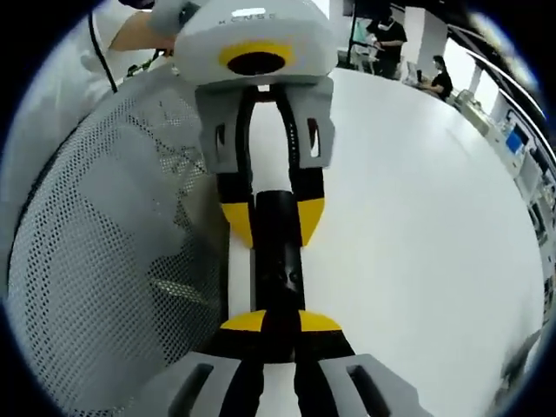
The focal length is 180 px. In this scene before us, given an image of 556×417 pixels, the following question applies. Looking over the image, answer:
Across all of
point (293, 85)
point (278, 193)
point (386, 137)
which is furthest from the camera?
point (386, 137)

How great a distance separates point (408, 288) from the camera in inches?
5.31

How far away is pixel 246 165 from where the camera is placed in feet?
0.420

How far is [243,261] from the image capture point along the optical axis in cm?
15.5

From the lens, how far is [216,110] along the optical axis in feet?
0.328

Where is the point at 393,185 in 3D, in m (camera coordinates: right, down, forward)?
(0.143, -0.047, 0.195)

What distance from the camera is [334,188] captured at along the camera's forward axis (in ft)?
0.632

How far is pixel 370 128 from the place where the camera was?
262 mm

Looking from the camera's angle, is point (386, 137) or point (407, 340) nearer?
point (407, 340)

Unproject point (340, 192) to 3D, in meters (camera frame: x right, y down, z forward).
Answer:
(0.066, -0.033, 0.190)

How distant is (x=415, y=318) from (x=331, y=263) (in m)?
0.105

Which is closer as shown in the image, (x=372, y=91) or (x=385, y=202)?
(x=385, y=202)

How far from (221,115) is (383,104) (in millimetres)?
436

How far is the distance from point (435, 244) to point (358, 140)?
18.4cm

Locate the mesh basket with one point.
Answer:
(104, 243)

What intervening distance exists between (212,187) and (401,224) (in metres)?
0.220

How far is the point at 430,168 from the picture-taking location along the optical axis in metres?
0.215

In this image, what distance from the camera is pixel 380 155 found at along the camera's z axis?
0.223 meters
